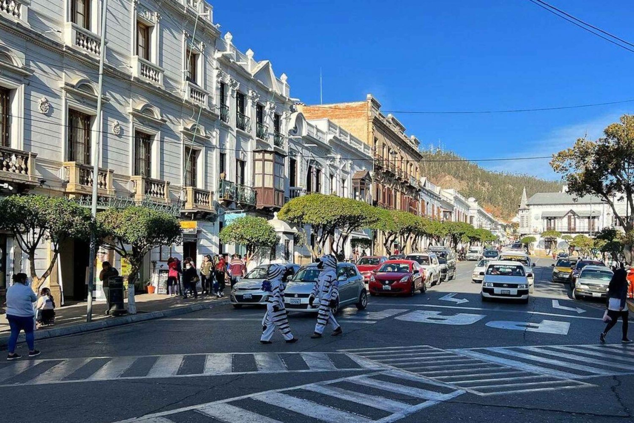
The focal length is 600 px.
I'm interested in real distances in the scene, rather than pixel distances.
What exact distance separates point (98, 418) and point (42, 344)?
279 inches

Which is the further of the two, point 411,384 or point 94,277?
point 94,277

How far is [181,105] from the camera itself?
2717 centimetres

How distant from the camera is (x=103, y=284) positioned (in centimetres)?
1912

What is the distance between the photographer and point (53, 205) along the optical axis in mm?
13945

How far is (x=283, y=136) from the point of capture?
3778 centimetres

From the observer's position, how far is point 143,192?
23.6 metres

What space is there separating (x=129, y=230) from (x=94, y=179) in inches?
84.1

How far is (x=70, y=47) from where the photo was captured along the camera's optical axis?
20172 millimetres

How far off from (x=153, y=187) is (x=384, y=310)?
11.5 metres

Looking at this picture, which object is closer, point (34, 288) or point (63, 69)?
point (34, 288)

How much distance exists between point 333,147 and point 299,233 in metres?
14.7

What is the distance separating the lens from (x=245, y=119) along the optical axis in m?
33.5

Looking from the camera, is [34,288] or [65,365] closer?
[65,365]

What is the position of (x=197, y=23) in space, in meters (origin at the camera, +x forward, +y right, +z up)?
(28.38, -5.67, 8.93)

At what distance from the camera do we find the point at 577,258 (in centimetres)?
4422

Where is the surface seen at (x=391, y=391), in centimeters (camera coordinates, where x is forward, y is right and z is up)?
(777, 97, -234)

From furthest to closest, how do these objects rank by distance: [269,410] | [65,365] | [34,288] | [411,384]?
[34,288], [65,365], [411,384], [269,410]

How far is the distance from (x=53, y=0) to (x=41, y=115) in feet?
13.0

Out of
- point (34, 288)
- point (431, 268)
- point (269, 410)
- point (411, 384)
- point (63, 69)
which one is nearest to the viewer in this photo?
point (269, 410)

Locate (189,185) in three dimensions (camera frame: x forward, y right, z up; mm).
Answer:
(28172, -6005, 1235)

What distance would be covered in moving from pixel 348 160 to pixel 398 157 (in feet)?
60.6

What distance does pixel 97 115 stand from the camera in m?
20.0
